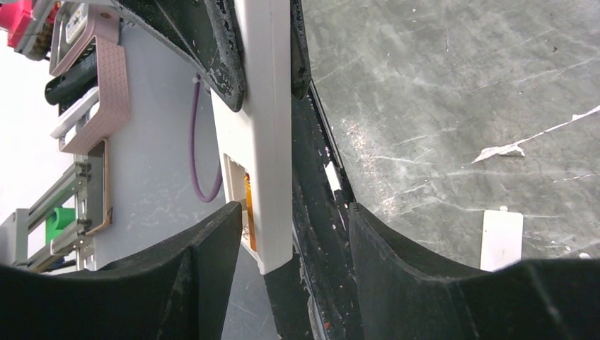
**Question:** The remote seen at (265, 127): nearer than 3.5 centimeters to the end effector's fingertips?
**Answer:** nope

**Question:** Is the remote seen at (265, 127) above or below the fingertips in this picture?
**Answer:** above

